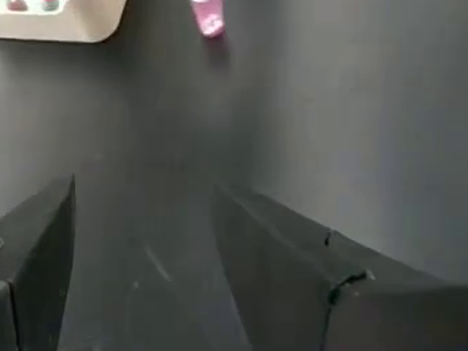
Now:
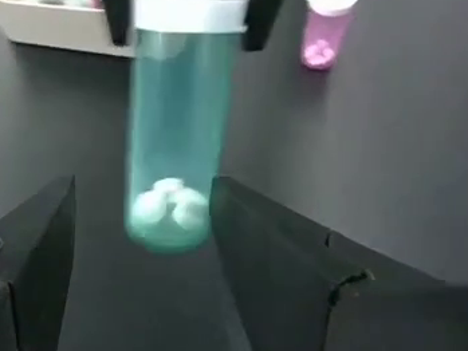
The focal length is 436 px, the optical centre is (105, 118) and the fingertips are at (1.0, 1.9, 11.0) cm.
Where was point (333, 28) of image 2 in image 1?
[210, 8]
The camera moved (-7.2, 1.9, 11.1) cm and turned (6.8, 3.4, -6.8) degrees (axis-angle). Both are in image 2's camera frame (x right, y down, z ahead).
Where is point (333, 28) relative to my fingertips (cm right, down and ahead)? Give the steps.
In image 1: (210, 8)
Lens distortion: small
Without the rotation = (210, 8) rotated by (-6.8, -3.4, 6.8) degrees = (190, 74)
Shift in x = 190 − 333 = -143 px
Pixels from centre = 190 − 105 = 85 px
Depth = (focal length × move right − pixels from centre × move ahead) ÷ shift = (436 × (-7.2) − 85 × 11.1) ÷ (-143) = (-3139.2 − 943.5) ÷ (-143) = -4082.7 ÷ (-143) = 28.6 cm
Right of the camera = (x − centre x) × depth ÷ focal length = (333 − 105) × 28.6 ÷ 436 = 15.0 cm
Down from the camera = (y − centre y) × depth ÷ focal length = (28 − 118) × 28.6 ÷ 436 = -5.9 cm
Offset = (right, down, depth) − fingertips = (15.0, -5.9, 28.6) − (1.0, 1.9, 11.0) = (14.0, -7.8, 17.6) cm
If I closed now, would that point be between the fingertips? no
